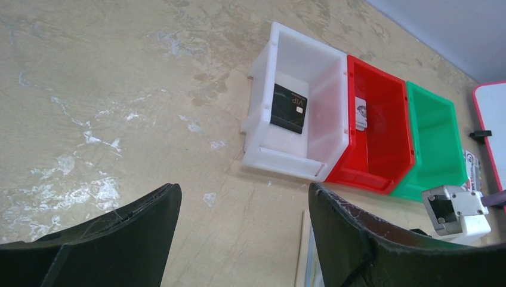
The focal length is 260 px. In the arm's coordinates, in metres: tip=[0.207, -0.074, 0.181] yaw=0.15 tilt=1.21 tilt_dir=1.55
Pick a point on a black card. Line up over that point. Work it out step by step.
Black card: pixel (289, 101)
Where the gripper would land: (189, 213)
Offset right in the picture ≈ 0.133 m
Offset up in the picture ≈ 0.169 m
Picture right, in the arm's axes = (cos(yaw), sin(yaw)) = (cos(0.15), sin(0.15)) = (0.989, 0.149)
Picture up, in the arm's axes = (-sin(yaw), cos(yaw)) = (-0.149, 0.989)
Move = offset right × picture right + offset up × picture up = 0.133 × (0.989, 0.149) + 0.169 × (-0.149, 0.989) = (0.106, 0.187) m
Goal = tip + move = (0.207, -0.074) + (0.106, 0.187) = (0.313, 0.113) m
Distance to move = √(0.106² + 0.187²) = 0.215 m
Lined up already (within 0.02 m)? 0.215 ≥ 0.02, so no
